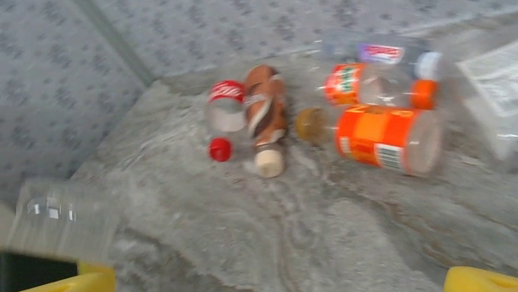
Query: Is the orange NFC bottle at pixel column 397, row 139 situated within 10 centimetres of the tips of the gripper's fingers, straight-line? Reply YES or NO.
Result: NO.
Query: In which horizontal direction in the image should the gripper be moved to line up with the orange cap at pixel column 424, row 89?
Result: right
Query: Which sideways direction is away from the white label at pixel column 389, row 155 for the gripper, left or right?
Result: left
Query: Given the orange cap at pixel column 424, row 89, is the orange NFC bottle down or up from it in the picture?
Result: down
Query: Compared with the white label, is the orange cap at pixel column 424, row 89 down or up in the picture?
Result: up
